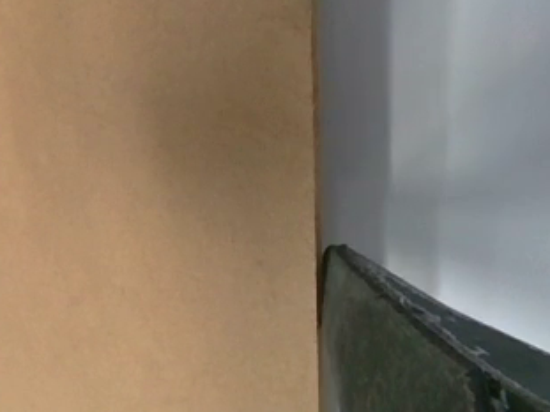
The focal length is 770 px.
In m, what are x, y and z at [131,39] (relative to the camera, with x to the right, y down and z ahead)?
(-0.034, -0.039, 0.175)

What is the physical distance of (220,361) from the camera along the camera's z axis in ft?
0.660

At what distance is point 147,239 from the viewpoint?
0.199 metres

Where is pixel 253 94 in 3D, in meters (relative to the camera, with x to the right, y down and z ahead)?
(-0.005, -0.024, 0.163)

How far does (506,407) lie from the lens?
0.280 feet

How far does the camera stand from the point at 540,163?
6.27 inches

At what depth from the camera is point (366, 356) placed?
12.8 centimetres

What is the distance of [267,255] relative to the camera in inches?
7.02

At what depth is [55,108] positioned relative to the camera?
199 millimetres

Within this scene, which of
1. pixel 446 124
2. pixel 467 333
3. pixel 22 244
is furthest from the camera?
pixel 22 244

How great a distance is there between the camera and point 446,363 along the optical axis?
99 mm

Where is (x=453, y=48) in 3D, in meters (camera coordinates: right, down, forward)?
(0.034, -0.031, 0.157)

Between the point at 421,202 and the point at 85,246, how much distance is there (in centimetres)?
9.4

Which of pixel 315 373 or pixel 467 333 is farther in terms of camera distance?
pixel 315 373

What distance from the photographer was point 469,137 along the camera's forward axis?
0.537ft

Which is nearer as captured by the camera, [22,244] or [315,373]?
[315,373]

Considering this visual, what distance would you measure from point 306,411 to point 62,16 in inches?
4.47

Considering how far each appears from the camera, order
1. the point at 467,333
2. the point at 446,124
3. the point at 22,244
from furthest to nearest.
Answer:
the point at 22,244 → the point at 446,124 → the point at 467,333

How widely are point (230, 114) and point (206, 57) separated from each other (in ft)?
0.044

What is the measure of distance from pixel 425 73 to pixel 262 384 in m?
0.085

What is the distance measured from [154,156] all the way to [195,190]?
0.014 m

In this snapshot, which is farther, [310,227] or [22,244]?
[22,244]

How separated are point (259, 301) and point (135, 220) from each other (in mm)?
40
